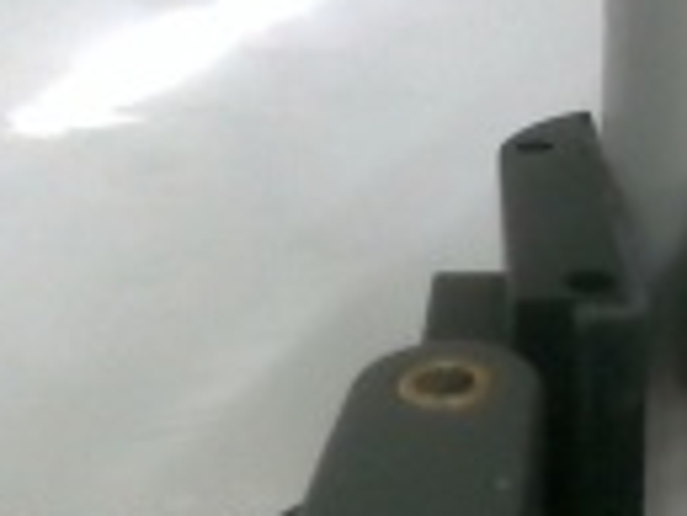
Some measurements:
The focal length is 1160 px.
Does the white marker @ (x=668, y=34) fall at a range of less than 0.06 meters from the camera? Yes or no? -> No.
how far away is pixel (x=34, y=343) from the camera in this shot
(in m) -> 0.28 meters.
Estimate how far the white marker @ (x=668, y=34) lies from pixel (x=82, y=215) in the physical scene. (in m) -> 0.23 meters.
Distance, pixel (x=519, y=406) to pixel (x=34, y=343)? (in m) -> 0.22 meters.
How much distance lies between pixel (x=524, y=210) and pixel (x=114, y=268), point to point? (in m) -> 0.21 meters.
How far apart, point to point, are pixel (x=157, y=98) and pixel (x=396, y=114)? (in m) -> 0.06 meters.
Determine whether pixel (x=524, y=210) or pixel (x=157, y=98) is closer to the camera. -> Pixel (x=524, y=210).
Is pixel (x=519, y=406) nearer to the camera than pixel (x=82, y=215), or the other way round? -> Pixel (x=519, y=406).
